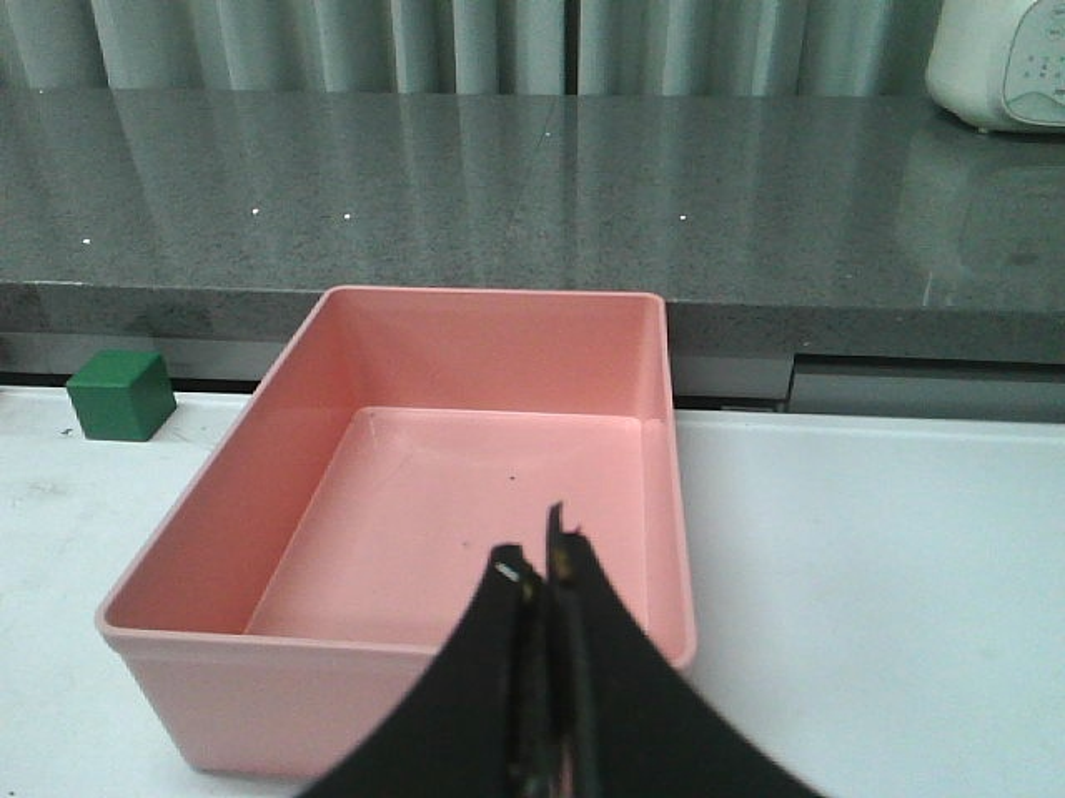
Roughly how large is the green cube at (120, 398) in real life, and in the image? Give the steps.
Physical span: about 6.6 cm
Endpoints: (120, 351), (120, 439)
Span in pixels = 439 - 351 = 88 px
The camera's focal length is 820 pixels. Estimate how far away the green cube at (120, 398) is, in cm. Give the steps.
Distance from the camera = focal length * physical span / span in pixels = 820 * 6.6 / 88 = 61.5 cm
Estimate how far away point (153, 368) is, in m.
0.609
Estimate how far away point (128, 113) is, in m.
1.052
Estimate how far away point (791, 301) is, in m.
0.575
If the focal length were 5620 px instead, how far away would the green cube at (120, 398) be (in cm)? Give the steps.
Distance from the camera = focal length * physical span / span in pixels = 5620 * 6.6 / 88 = 421.5 cm
